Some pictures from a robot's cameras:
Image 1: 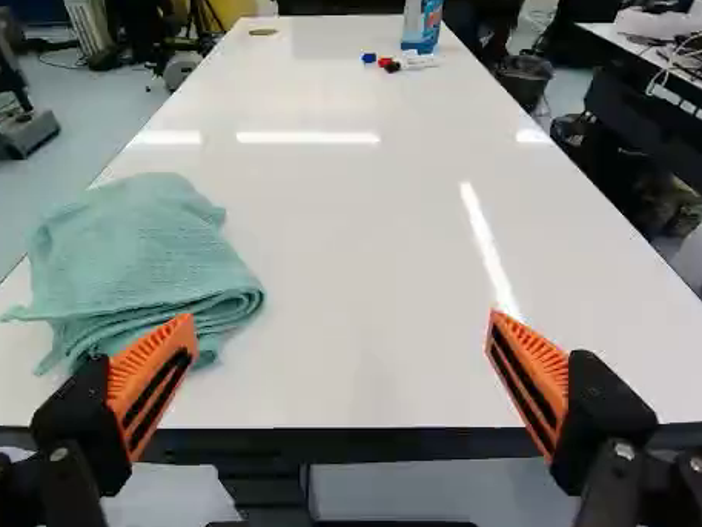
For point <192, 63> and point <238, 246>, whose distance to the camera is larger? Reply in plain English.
In this photo, of point <192, 63> and point <238, 246>, the more distant one is point <192, 63>.

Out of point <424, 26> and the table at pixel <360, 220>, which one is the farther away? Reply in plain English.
Comparing how far point <424, 26> and the table at pixel <360, 220> are from the camera, the farther is point <424, 26>.

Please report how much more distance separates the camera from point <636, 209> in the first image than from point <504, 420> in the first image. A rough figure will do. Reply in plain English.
Taking point <504, 420> in the first image as the reference, point <636, 209> in the first image is farther away by 1292 millimeters.

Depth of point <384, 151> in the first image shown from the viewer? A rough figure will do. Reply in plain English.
From the look of it, point <384, 151> in the first image shown is 489 millimeters from the camera.

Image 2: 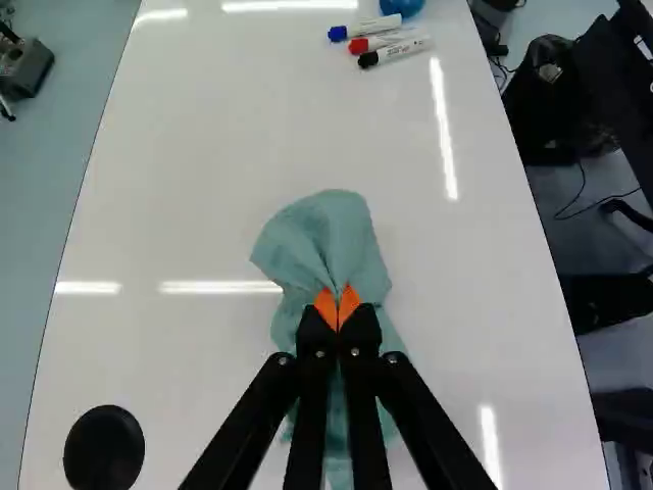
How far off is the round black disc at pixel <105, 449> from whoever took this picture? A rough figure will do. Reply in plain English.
Looking through the camera, the round black disc at pixel <105, 449> is about 234 millimeters away.

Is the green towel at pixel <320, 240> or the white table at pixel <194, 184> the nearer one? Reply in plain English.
Between the green towel at pixel <320, 240> and the white table at pixel <194, 184>, the one that comes first in depth is the green towel.

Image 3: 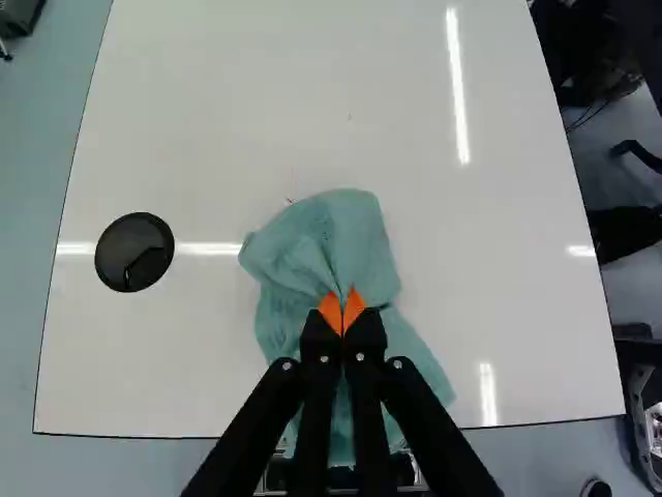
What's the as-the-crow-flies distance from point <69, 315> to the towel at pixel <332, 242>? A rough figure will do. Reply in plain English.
Taking depth into account, point <69, 315> and the towel at pixel <332, 242> are 297 millimeters apart.

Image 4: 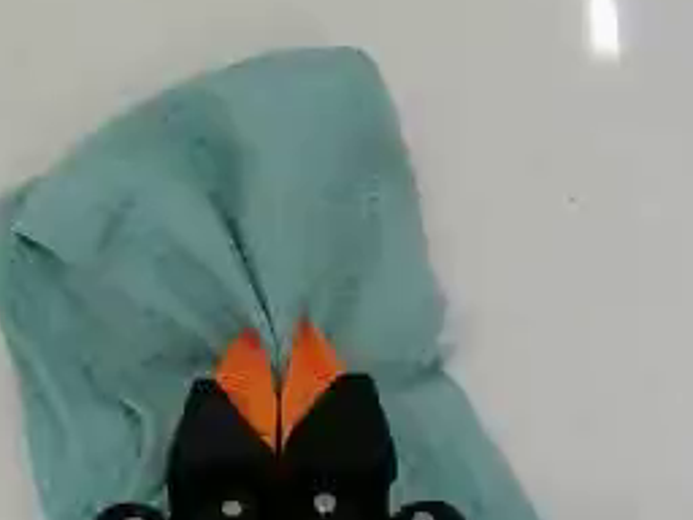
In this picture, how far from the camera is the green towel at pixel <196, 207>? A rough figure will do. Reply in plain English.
The picture puts the green towel at pixel <196, 207> at a depth of 197 millimeters.

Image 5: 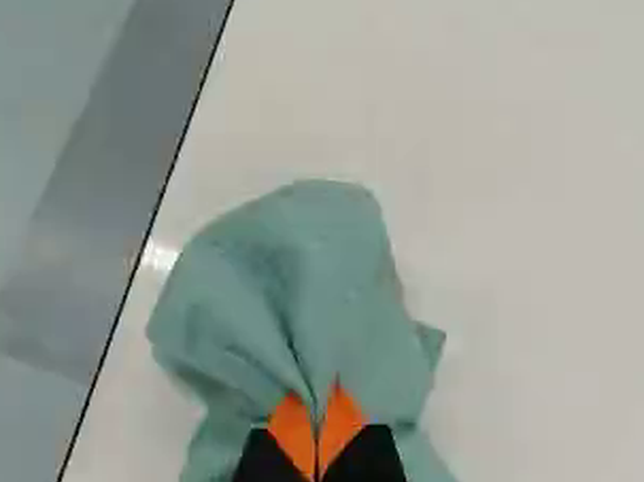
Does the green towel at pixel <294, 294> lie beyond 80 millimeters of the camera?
Yes

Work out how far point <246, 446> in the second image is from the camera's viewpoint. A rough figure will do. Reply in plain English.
Point <246, 446> in the second image is at a depth of 90 millimeters.

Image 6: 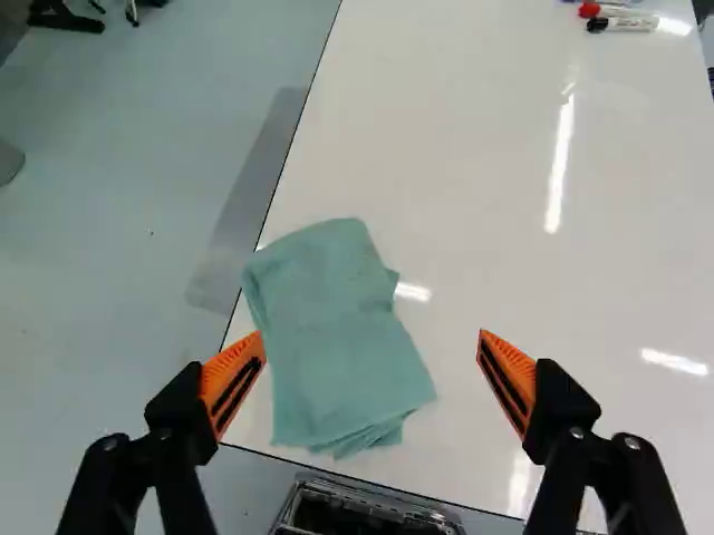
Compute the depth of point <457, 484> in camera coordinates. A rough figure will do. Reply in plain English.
In camera coordinates, point <457, 484> has a depth of 267 millimeters.

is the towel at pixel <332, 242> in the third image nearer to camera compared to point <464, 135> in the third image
Yes

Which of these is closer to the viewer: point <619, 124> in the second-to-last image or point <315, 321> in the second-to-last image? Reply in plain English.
Between point <619, 124> in the second-to-last image and point <315, 321> in the second-to-last image, the one that comes first in depth is point <315, 321> in the second-to-last image.

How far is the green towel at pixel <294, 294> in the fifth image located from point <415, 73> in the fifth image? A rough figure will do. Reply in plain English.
The 3D distance between the green towel at pixel <294, 294> in the fifth image and point <415, 73> in the fifth image comes to 204 millimeters.

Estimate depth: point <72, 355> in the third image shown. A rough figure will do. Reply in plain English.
The camera depth at point <72, 355> in the third image shown is 249 millimeters.

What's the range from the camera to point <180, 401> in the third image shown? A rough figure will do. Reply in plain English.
From where the picture was taken, point <180, 401> in the third image shown is about 240 millimeters away.

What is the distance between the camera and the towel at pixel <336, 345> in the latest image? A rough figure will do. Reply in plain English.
The camera depth at the towel at pixel <336, 345> in the latest image is 256 millimeters.

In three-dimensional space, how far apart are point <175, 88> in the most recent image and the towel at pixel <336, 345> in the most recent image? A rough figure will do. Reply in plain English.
As the crow flies, point <175, 88> in the most recent image to the towel at pixel <336, 345> in the most recent image is 1736 millimeters.

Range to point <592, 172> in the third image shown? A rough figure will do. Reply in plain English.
Point <592, 172> in the third image shown sits 1110 millimeters from the camera.

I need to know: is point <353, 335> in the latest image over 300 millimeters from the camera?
No

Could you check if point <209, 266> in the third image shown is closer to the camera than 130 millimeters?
No

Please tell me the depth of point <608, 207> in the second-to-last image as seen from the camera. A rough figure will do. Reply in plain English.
From the lens, point <608, 207> in the second-to-last image is about 308 millimeters away.

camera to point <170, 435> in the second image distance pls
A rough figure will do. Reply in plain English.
The range from the camera to point <170, 435> in the second image is 240 millimeters.

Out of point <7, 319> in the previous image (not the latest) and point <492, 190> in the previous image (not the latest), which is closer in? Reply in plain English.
Of the two, point <7, 319> in the previous image (not the latest) and point <492, 190> in the previous image (not the latest), the one nearest the camera is point <492, 190> in the previous image (not the latest).

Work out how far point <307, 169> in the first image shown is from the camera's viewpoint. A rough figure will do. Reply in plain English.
Point <307, 169> in the first image shown sits 451 millimeters from the camera.

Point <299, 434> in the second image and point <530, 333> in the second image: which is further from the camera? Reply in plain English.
Between point <530, 333> in the second image and point <299, 434> in the second image, the one that lies farther from the camera is point <530, 333> in the second image.

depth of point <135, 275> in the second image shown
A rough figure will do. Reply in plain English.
Point <135, 275> in the second image shown sits 288 millimeters from the camera.

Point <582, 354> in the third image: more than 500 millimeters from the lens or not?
No

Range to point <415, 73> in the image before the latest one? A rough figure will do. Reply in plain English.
Point <415, 73> in the image before the latest one has a depth from the camera of 339 millimeters.

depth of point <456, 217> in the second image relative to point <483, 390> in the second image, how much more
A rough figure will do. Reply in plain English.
From the viewpoint, point <456, 217> in the second image is farther than point <483, 390> in the second image by approximately 55 millimeters.

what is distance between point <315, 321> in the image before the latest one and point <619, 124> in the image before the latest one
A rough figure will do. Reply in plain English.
Point <619, 124> in the image before the latest one lies at a distance from point <315, 321> in the image before the latest one of about 251 millimeters.

